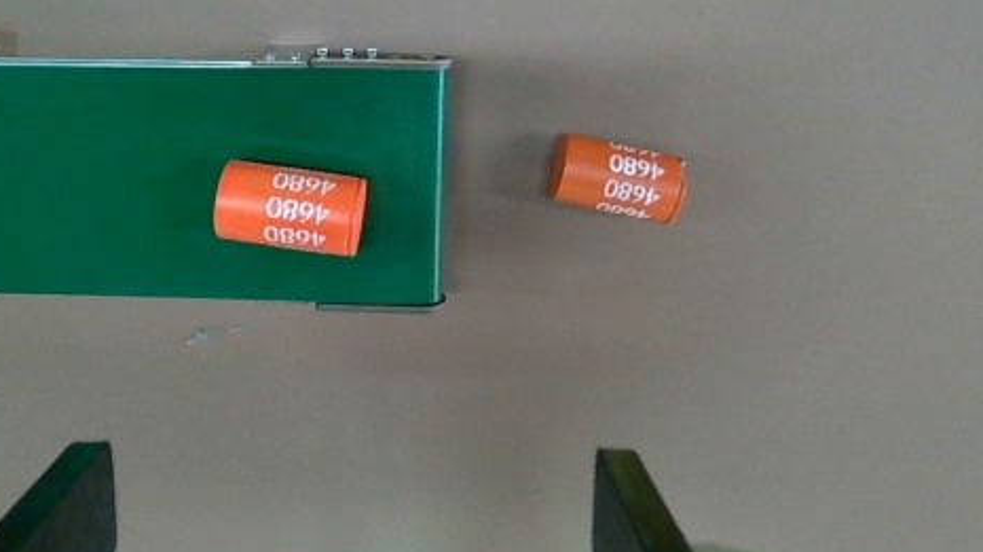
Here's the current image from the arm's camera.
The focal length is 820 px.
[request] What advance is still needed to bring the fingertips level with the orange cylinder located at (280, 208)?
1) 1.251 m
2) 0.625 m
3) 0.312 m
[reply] 3)
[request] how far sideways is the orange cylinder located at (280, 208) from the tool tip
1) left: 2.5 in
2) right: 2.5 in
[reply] 1)
